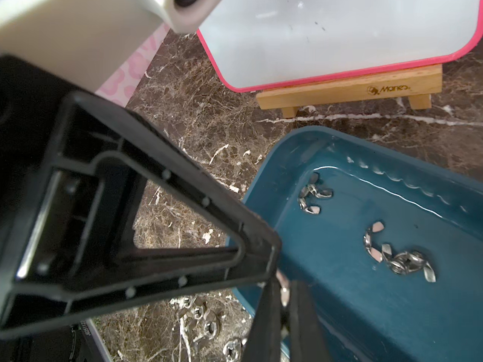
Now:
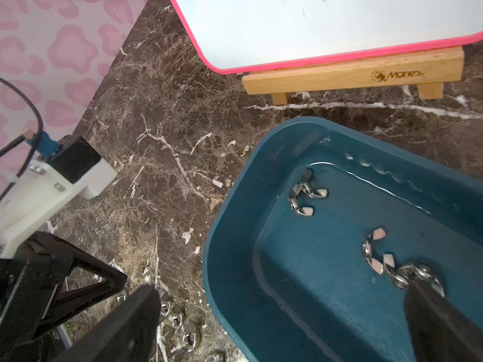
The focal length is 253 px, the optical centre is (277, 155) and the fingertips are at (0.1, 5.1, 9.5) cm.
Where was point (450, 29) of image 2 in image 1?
[429, 50]
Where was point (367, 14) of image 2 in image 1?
[361, 39]
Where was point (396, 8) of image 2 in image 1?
[384, 34]
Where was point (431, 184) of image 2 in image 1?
[422, 182]
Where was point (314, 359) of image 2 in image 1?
[323, 338]
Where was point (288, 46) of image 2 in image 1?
[295, 67]
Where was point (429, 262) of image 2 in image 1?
[422, 249]
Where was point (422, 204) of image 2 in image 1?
[414, 200]
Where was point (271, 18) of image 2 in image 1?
[281, 44]
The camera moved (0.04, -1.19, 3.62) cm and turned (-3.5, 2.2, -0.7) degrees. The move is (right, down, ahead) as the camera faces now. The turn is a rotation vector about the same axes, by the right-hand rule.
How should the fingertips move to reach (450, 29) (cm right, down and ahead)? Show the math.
Match in image 1: (429, 50)
Lens distortion: small
Corrected for the turn = (429, 50) rotated by (3.5, -2.2, 0.7) degrees = (421, 36)
Disparity in x = 421 - 450 = -29 px
Pixels from centre = 421 - 277 = 144 px
Depth = (focal length * move right - pixels from centre * move ahead) / disparity = (253 * 0.04 - 144 * 3.62) / (-29) = (10.12 - 521.28) / (-29) = -511.16 / (-29) = 17.6 cm
Right of the camera ≈ 12.1 cm
Down from the camera ≈ -8.2 cm
Offset = (right, down, depth) - fingertips = (12.1, -8.2, 17.6) - (0.1, 5.1, 9.5) = (12.0, -13.3, 8.1) cm
Is that point where the fingertips would close? no
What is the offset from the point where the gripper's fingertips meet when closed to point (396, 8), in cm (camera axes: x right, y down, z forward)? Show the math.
Match in image 1: (384, 34)
Lens distortion: small
Corrected for the turn = (384, 34) rotated by (3.5, -2.2, 0.7) degrees = (377, 18)
Disparity in x = 377 - 396 = -19 px
Pixels from centre = 377 - 277 = 100 px
Depth = (focal length * move right - pixels from centre * move ahead) / disparity = (253 * 0.04 - 100 * 3.62) / (-19) = (10.12 - 362) / (-19) = -351.88 / (-19) = 18.5 cm
Right of the camera ≈ 8.7 cm
Down from the camera ≈ -10.0 cm
Offset = (right, down, depth) - fingertips = (8.7, -10.0, 18.5) - (0.1, 5.1, 9.5) = (8.6, -15.1, 9.0) cm
Is that point where the fingertips would close? no
